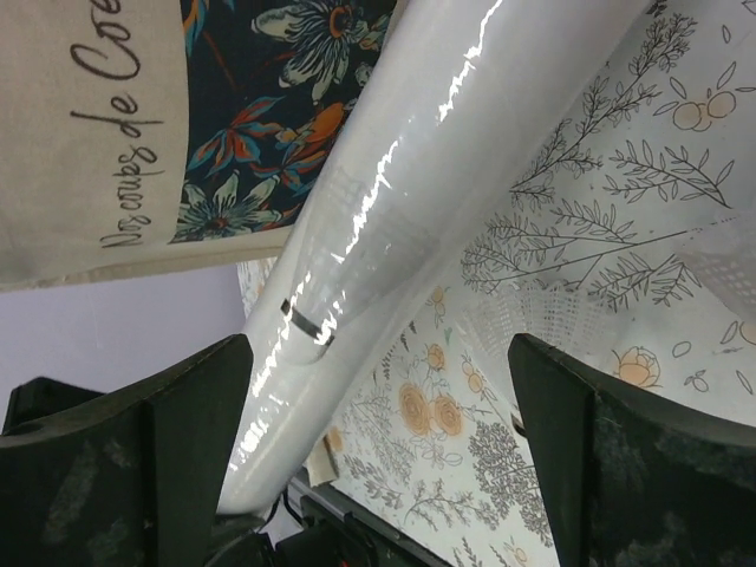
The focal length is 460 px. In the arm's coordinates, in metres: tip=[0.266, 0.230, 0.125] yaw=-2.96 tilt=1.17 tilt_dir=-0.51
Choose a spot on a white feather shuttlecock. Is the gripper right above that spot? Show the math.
White feather shuttlecock: at (565, 318)
Going straight down, the gripper lands at: (599, 302)
Offset right in the image ≈ -0.016 m
Offset up in the image ≈ -0.012 m
Image right, in the arm's axes = (cos(yaw), sin(yaw)) = (cos(-2.96), sin(-2.96)) = (-0.984, -0.181)
Image up, in the arm's axes = (-sin(yaw), cos(yaw)) = (0.181, -0.984)
Move = offset right * image right + offset up * image up = -0.016 * (-0.984, -0.181) + (-0.012) * (0.181, -0.984) = (0.014, 0.015) m
Goal = tip + move = (0.266, 0.230) + (0.014, 0.015) = (0.280, 0.245) m
Length of the move = sqrt(0.014^2 + 0.015^2) = 0.021 m
Lined up (within 0.02 m)? 0.021 >= 0.02, so no
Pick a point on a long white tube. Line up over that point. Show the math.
Long white tube: at (476, 77)
Going straight down, the gripper lands at: (599, 302)
Offset right in the image ≈ 0.007 m (measured in the arm's xy plane; from this camera angle, the point appears left of the landing spot)
Offset up in the image ≈ 0.082 m
Image right, in the arm's axes = (cos(yaw), sin(yaw)) = (cos(-2.96), sin(-2.96)) = (-0.984, -0.181)
Image up, in the arm's axes = (-sin(yaw), cos(yaw)) = (0.181, -0.984)
Move = offset right * image right + offset up * image up = 0.007 * (-0.984, -0.181) + 0.082 * (0.181, -0.984) = (0.008, -0.082) m
Goal = tip + move = (0.266, 0.230) + (0.008, -0.082) = (0.274, 0.148) m
Length of the move = sqrt(0.008^2 + (-0.082)^2) = 0.082 m
Lined up to begin with (within 0.02 m)? 0.082 >= 0.02, so no
